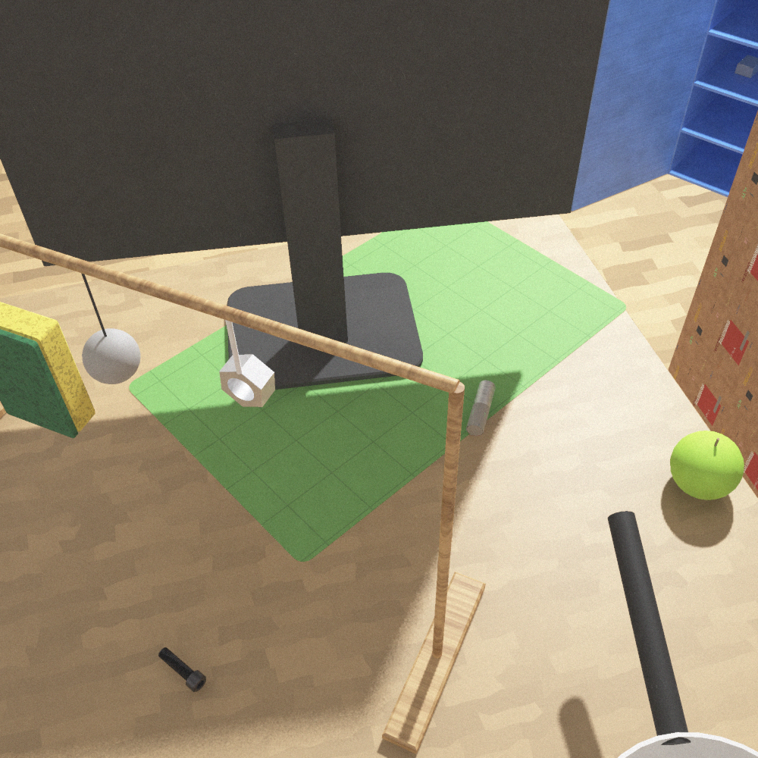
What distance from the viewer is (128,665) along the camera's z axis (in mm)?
728

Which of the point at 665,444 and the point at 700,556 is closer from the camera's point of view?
the point at 700,556

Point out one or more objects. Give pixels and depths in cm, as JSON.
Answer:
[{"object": "monitor", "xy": [292, 139], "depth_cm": 77.1}, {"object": "bolt", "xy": [183, 670], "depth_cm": 71.1}]

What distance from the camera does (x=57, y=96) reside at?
73.8 centimetres

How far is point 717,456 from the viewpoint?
79.0cm

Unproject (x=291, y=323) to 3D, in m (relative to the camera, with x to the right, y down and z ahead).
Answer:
(-0.103, -0.066, 0.994)

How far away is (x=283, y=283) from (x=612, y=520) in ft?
1.734

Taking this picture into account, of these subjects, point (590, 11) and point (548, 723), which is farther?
point (590, 11)

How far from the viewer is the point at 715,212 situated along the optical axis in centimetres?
232.0

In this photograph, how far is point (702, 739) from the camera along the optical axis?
1.930 ft

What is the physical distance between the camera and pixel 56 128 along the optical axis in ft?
2.491

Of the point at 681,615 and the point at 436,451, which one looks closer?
the point at 681,615

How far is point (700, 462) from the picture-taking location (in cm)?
79.2

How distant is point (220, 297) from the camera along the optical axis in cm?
104.2

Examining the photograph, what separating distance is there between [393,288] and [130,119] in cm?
38.2

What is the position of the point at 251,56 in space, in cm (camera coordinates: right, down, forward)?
(-11.1, -28.1, 73.5)

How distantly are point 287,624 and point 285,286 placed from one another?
0.442m

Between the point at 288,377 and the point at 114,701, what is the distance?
375 millimetres
